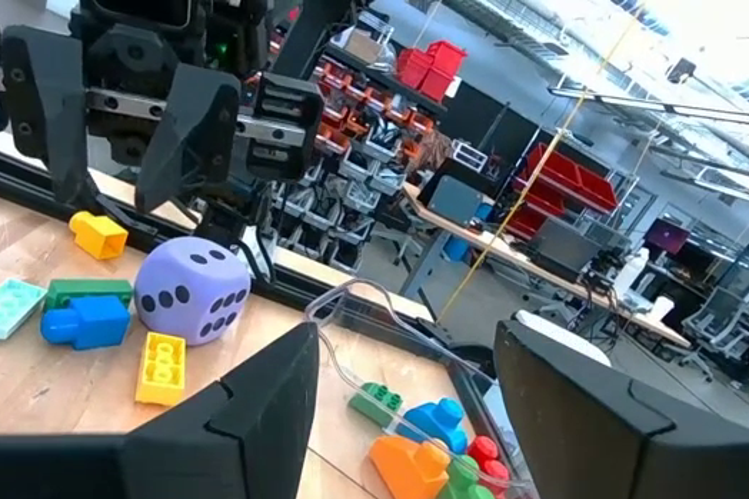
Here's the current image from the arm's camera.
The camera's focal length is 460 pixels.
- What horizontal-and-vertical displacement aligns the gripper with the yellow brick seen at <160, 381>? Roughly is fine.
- I'd say 168 mm left and 160 mm down.
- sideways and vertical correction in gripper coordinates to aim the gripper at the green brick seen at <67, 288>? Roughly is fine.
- Move the gripper 259 mm left and 102 mm down.
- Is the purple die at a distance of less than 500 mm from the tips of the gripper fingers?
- yes
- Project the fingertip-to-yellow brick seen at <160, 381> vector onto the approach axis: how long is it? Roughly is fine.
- The yellow brick seen at <160, 381>: 206 mm.
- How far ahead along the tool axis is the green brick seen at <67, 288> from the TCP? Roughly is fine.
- Around 255 mm to go.
